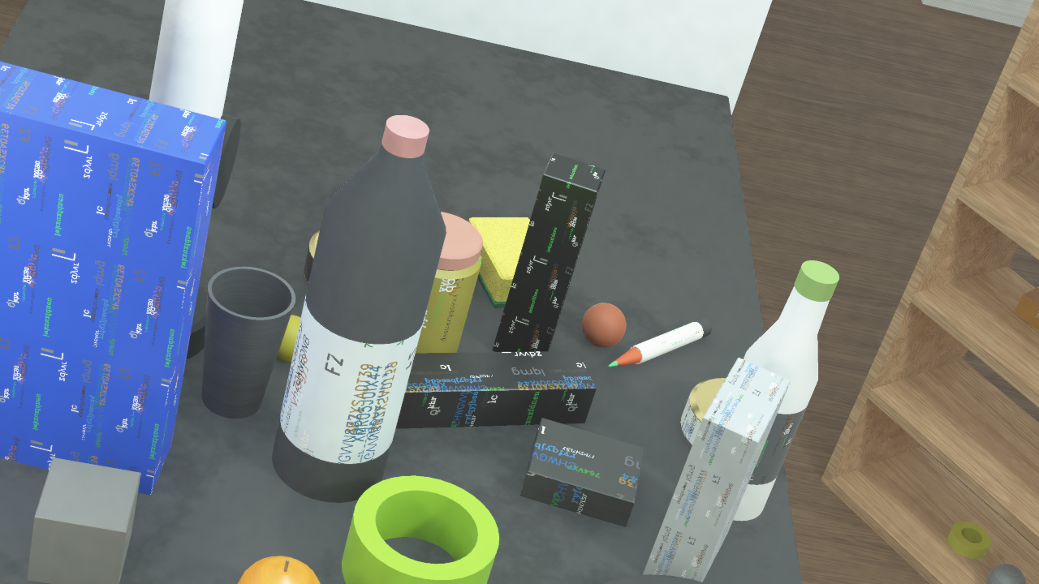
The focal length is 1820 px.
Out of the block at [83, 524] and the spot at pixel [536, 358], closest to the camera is the block at [83, 524].
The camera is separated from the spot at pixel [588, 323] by 5.3 feet.
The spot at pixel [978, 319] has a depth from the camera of 8.2 feet.
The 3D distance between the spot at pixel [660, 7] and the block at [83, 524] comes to 3.4 feet.
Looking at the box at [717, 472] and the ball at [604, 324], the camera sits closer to the box.
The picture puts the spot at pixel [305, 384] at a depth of 4.4 feet.
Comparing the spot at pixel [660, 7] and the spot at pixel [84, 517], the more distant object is the spot at pixel [660, 7].
